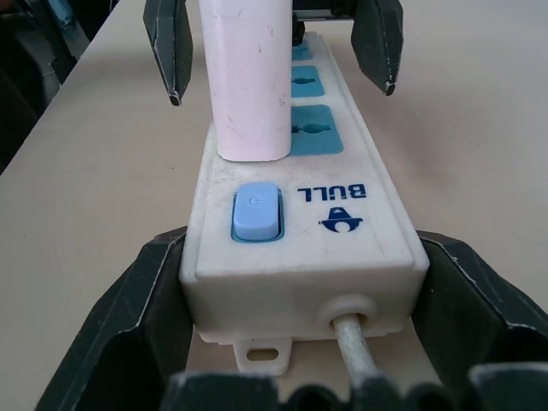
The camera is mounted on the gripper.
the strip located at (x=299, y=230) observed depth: 8 cm
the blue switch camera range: 8 cm
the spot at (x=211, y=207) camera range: 9 cm
